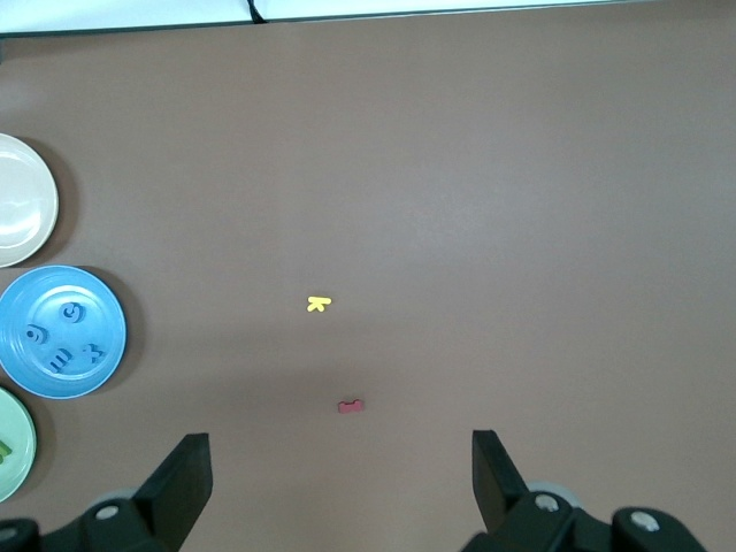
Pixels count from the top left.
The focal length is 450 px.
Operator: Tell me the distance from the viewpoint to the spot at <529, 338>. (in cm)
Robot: 66.2 centimeters
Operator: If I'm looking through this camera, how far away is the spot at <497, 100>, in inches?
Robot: 25.6 inches
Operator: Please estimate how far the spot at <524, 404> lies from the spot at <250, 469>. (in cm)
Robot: 42.9 centimeters
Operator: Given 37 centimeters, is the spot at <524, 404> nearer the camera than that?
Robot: no
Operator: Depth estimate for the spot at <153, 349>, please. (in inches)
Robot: 26.5 inches
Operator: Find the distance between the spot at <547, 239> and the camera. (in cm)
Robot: 65.6 centimeters
